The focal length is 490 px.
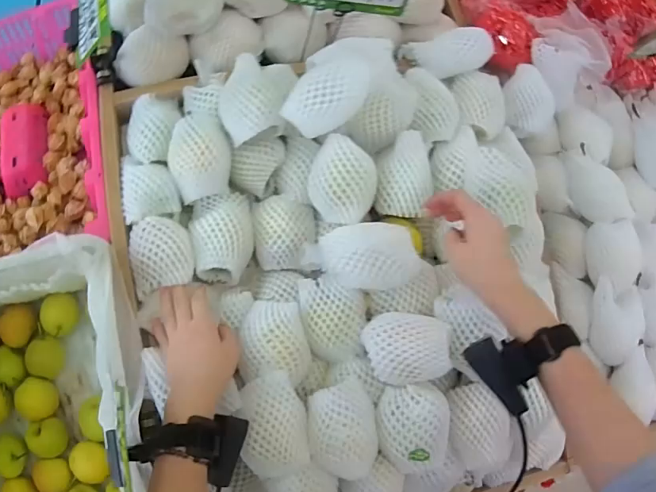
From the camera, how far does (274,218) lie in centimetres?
58.1

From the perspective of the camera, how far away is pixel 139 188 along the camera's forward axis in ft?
1.784

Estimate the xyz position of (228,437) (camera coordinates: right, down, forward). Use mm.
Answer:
(-95, 178, 427)

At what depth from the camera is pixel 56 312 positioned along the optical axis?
0.596m

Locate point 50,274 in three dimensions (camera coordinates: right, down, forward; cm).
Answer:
(-31.5, 1.8, 49.3)

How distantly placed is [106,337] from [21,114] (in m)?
0.386

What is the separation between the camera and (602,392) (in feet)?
1.101

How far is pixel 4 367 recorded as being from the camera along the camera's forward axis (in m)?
0.566

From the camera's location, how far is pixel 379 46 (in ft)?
1.841

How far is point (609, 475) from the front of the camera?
0.314 metres

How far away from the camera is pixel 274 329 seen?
506 mm

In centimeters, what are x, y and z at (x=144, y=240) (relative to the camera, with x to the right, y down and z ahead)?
(-20.7, -1.3, 52.9)

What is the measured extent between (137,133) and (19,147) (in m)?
0.199

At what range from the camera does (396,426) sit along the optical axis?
470 mm

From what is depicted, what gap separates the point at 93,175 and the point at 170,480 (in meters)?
0.388

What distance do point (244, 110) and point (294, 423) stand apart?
0.347 metres

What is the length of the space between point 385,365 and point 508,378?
14.9 centimetres
